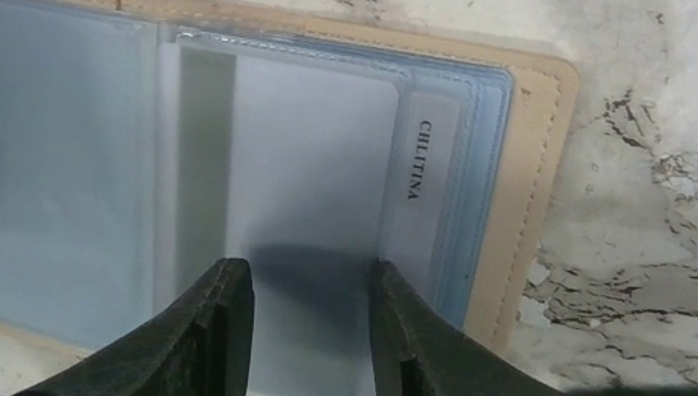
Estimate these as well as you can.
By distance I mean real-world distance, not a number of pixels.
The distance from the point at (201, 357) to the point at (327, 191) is 6.7 cm.
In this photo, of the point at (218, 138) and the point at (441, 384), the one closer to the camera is the point at (441, 384).
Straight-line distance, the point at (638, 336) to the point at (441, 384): 9.9 cm.
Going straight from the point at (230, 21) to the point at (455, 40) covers 5.0 cm.
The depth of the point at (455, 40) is 14.0 cm.
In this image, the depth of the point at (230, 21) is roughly 14.7 cm.
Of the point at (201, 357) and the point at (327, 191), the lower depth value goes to the point at (201, 357).
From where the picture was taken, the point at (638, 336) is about 15.8 cm away.
